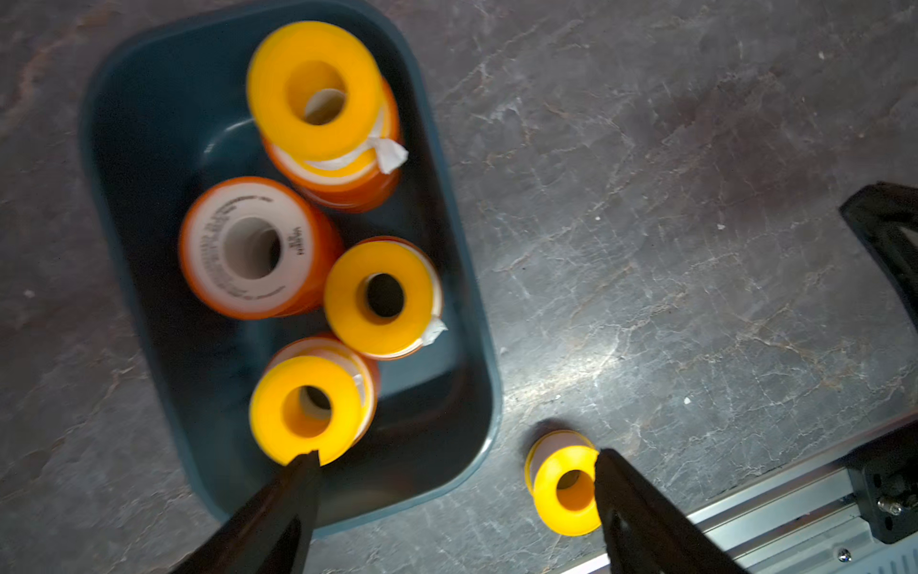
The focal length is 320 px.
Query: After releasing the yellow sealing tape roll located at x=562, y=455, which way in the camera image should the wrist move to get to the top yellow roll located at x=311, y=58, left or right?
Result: left
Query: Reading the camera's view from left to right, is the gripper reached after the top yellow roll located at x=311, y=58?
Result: yes
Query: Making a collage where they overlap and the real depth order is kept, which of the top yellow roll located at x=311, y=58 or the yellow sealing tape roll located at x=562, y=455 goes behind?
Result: the yellow sealing tape roll
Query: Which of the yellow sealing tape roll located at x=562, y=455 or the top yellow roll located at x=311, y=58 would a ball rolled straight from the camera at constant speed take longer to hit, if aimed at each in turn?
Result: the yellow sealing tape roll
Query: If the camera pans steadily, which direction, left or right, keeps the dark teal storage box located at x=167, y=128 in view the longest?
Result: left
